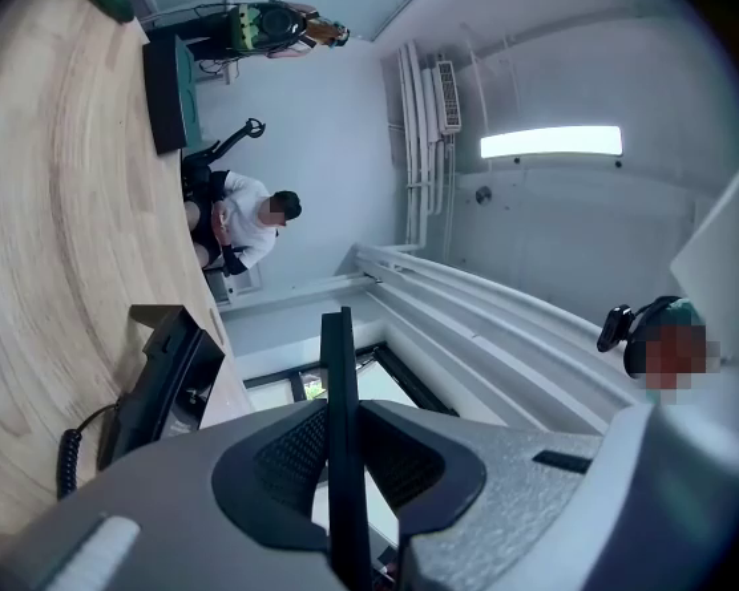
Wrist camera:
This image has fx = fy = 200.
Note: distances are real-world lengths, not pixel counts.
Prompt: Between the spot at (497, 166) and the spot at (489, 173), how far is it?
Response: 0.4ft.

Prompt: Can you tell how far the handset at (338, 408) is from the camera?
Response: 0.3ft.

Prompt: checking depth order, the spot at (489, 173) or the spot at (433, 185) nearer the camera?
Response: The spot at (489, 173).

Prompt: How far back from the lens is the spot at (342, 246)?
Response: 8.2ft.

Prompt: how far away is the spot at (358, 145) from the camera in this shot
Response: 7.1ft.

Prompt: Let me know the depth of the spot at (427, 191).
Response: 7.4ft.

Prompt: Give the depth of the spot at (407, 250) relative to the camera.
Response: 7.8ft.

